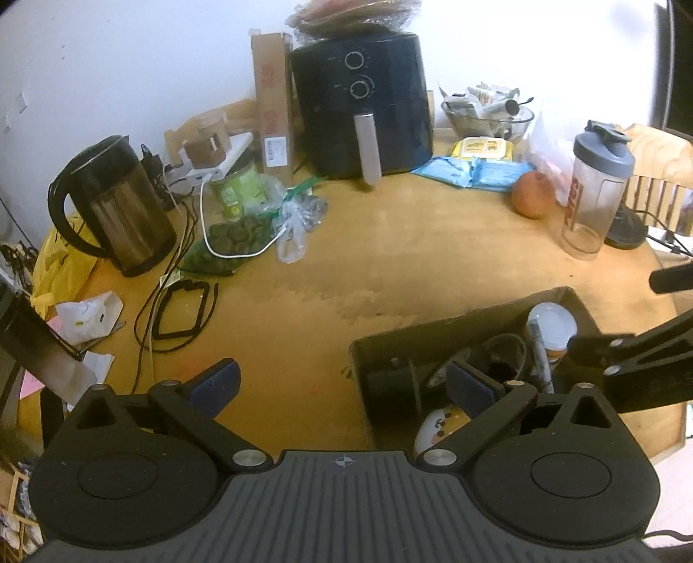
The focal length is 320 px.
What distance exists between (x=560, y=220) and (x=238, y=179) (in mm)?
576

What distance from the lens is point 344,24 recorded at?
397 millimetres

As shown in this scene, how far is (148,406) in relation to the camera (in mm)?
80

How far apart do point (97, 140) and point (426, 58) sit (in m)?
1.206

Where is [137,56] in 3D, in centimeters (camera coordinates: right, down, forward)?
(-69.4, -78.0, 69.7)

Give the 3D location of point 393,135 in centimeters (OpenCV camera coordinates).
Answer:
(9.2, -28.8, 55.5)

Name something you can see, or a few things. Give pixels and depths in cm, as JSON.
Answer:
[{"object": "brown cardboard box", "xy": [433, 331], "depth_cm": 28.7}, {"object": "yellow round toy", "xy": [442, 426], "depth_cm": 23.5}, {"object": "dark bowl", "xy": [505, 354], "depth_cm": 27.5}, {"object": "black cylinder", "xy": [391, 384], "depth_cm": 26.1}, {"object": "kettle", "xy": [112, 203], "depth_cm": 46.5}, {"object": "black air fryer", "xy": [363, 100], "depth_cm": 49.4}]

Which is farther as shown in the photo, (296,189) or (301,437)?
(296,189)

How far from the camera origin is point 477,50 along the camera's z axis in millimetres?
617

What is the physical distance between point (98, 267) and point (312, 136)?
1.921 feet

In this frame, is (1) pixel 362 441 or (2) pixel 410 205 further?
(2) pixel 410 205

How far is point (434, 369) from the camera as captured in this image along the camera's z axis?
1.034 ft

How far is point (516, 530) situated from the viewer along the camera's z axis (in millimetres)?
37

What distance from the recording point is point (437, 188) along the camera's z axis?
0.568 m

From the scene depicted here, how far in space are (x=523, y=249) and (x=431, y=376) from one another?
0.882 ft

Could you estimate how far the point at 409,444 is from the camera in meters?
0.275

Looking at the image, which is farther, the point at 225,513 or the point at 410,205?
the point at 410,205

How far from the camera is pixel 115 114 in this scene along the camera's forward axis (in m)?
0.832
